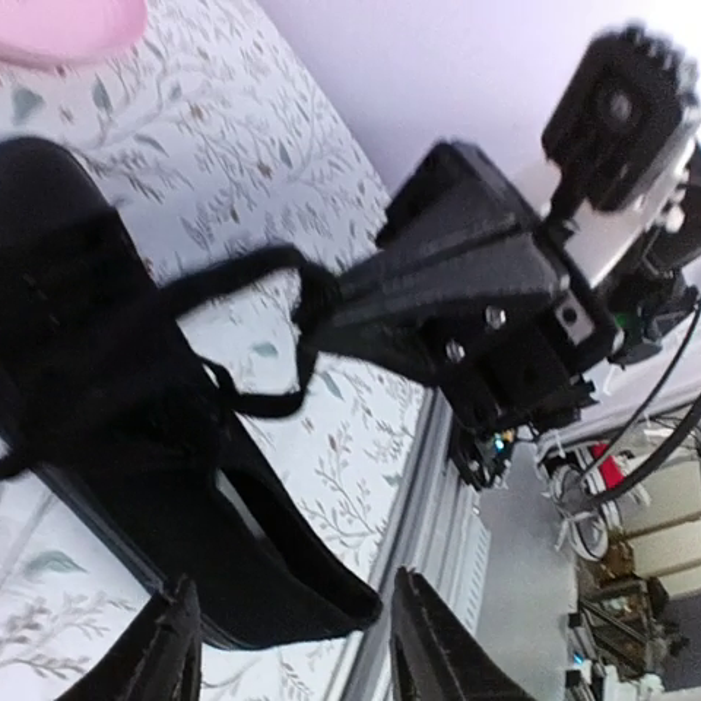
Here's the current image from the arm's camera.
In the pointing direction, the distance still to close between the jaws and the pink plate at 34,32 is 9.0 inches.
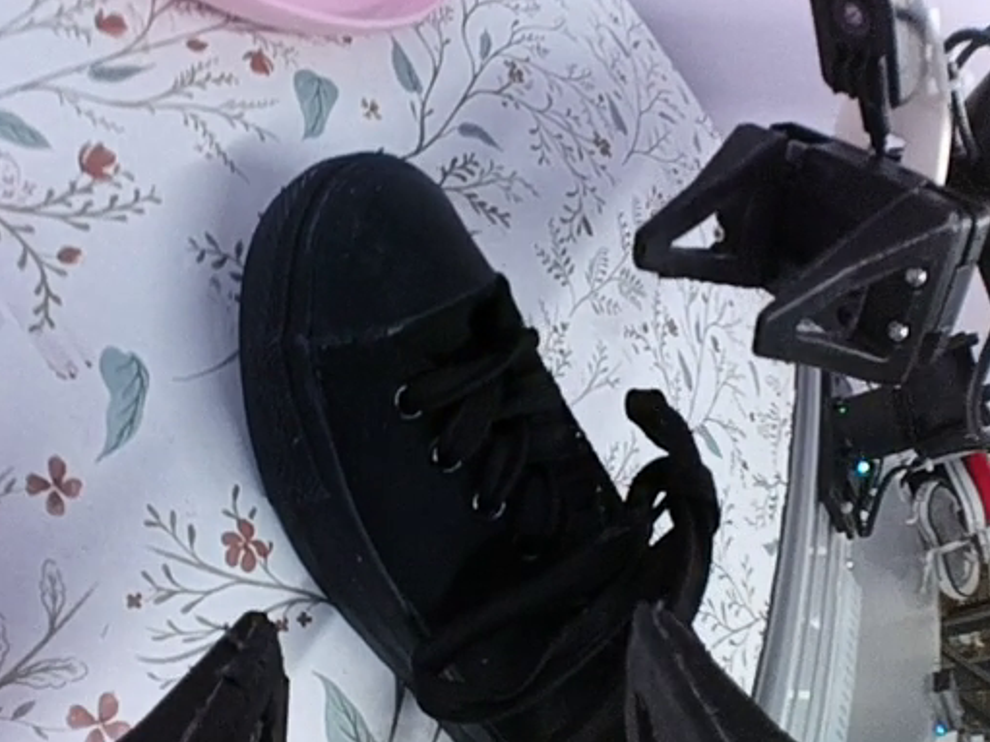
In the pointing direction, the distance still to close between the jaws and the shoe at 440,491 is 2.4 inches.
